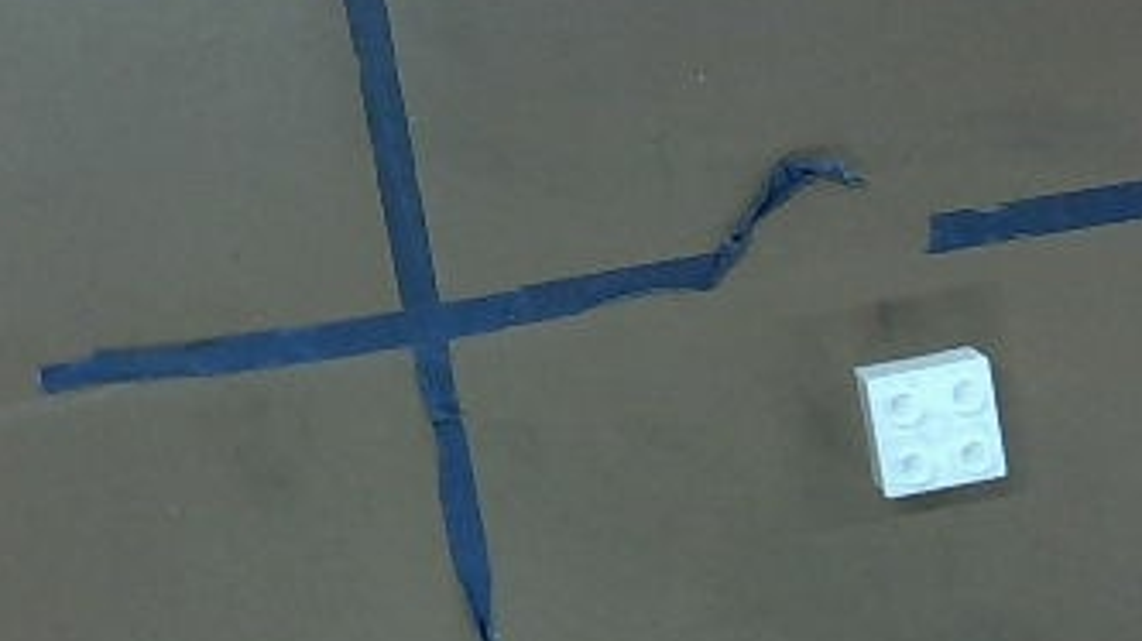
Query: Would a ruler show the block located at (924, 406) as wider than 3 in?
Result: no
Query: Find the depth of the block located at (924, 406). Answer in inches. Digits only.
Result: 15.8
